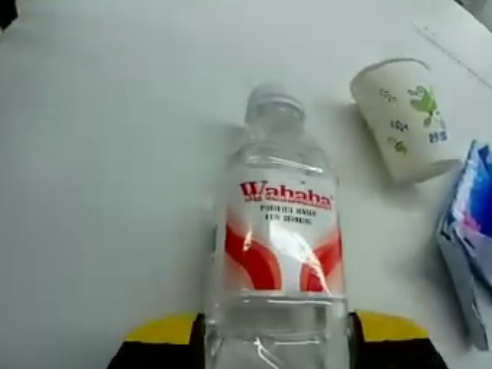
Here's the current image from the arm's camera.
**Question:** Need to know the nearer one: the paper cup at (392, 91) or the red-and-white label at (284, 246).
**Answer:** red-and-white label

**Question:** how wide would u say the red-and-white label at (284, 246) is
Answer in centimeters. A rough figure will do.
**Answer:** 4

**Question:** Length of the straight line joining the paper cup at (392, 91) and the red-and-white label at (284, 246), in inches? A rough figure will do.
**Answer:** 6

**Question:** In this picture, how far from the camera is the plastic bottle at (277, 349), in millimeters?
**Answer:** 88

